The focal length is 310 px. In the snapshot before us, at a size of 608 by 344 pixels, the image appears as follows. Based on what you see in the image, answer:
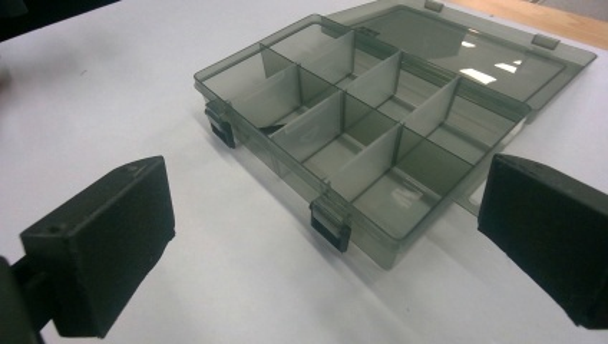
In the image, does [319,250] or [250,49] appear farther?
[250,49]

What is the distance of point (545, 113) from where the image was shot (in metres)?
0.239

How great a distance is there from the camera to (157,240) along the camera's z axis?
80 millimetres

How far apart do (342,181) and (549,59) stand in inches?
9.14

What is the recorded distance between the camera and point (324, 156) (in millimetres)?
230

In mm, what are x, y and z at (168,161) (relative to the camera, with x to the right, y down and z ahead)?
(-105, -8, 242)

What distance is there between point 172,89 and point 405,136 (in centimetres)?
22.5

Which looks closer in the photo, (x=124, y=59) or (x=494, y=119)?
(x=494, y=119)

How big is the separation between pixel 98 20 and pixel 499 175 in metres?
0.501

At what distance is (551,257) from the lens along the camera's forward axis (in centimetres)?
7.0

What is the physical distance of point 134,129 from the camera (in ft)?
0.880

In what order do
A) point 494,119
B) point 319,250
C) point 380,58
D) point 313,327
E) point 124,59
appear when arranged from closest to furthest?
point 313,327 → point 319,250 → point 494,119 → point 380,58 → point 124,59

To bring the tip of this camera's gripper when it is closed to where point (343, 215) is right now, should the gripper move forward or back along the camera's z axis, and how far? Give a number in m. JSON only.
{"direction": "forward", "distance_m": 0.048}

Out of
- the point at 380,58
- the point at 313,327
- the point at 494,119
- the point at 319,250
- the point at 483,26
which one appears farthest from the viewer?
the point at 483,26

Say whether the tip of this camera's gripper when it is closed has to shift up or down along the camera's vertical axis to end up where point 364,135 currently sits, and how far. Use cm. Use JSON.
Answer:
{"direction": "up", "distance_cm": 3.2}

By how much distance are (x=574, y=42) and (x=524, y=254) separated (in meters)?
0.342

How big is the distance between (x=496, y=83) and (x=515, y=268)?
6.52 inches

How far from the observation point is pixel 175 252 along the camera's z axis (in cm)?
19.3

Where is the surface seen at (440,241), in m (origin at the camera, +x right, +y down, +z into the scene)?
(0.081, 0.041, 0.182)

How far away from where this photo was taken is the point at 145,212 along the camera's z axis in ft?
0.246

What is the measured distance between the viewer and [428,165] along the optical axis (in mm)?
191

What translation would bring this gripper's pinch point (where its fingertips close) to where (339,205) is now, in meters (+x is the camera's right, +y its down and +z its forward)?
(0.009, 0.011, 0.048)

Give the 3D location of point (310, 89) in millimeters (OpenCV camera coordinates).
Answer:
(5, -64, 242)

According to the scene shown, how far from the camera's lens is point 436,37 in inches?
12.27

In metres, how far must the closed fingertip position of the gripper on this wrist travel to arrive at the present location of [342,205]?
0.049

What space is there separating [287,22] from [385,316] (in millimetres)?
328

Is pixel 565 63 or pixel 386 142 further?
pixel 565 63
